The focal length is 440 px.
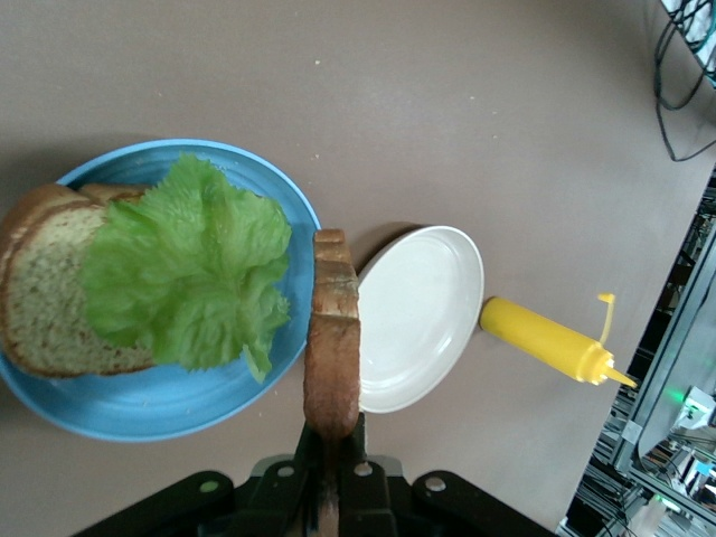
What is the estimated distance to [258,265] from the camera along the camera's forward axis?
275 millimetres

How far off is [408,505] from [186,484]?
0.187ft

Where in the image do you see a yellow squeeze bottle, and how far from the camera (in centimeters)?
(548, 341), 50.2 centimeters

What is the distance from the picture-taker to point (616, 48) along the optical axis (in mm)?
573

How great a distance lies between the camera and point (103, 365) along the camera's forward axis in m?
0.256

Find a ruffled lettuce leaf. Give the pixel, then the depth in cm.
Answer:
[185, 274], 24.0 cm

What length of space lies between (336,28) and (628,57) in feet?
1.648

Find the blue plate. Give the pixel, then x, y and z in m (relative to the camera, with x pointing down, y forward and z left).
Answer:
[147,405], at (0.092, 0.300, 0.150)

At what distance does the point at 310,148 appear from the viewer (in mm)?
328

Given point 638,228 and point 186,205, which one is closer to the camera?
point 186,205

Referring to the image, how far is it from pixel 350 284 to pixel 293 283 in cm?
18.6

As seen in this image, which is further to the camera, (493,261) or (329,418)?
(493,261)

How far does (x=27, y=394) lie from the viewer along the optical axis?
9.48 inches

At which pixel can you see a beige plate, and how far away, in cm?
(420,314), 48.2 cm

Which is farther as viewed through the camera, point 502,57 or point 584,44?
point 584,44

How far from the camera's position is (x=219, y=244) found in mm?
247

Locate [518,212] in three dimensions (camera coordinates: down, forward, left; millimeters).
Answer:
(-78, 549, -199)

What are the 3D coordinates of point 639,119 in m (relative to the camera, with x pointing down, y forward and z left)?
(-0.249, 0.695, -0.449)

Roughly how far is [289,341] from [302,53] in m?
0.218

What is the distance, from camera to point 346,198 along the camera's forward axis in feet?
1.202

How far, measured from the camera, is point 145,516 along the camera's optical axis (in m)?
0.098
